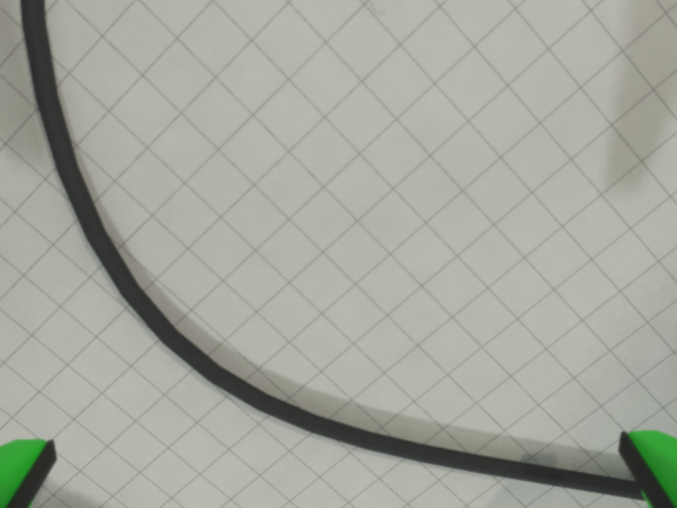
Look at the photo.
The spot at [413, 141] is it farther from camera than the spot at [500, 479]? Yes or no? no
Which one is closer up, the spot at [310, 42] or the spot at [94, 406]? the spot at [310, 42]
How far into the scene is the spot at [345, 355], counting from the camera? 15.6 cm
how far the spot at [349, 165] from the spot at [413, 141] 1.3 cm
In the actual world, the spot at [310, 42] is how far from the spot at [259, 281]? 4.9 cm
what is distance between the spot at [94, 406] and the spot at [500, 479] 9.4 cm
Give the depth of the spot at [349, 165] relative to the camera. 14.2 cm
